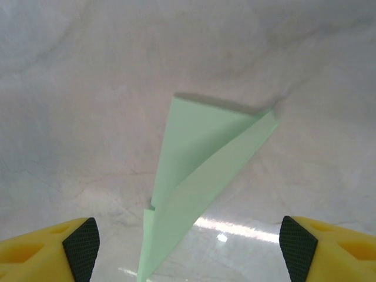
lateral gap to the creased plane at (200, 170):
Right by 10 mm.
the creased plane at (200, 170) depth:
186 mm.
